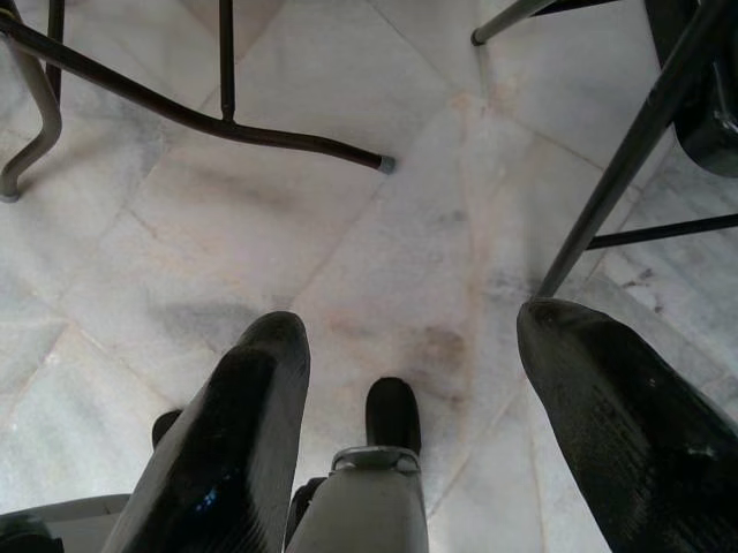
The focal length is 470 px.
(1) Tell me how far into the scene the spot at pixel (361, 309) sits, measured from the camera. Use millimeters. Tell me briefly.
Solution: 672 millimetres.
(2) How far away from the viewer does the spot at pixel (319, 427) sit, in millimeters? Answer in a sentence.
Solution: Its depth is about 651 millimetres.
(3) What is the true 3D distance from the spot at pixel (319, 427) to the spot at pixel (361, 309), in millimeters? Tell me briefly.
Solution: Roughly 176 millimetres in a straight line.
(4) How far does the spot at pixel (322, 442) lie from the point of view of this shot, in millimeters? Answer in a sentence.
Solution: It's about 648 millimetres away.
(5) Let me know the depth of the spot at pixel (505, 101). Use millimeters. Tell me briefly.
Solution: Depth: 704 millimetres.
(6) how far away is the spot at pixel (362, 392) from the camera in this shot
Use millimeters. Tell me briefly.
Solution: Looks like 654 millimetres.
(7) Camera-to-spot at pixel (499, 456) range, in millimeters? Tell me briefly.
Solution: Estimated at 624 millimetres.
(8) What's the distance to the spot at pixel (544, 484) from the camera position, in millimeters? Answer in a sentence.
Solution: I'd say 614 millimetres.
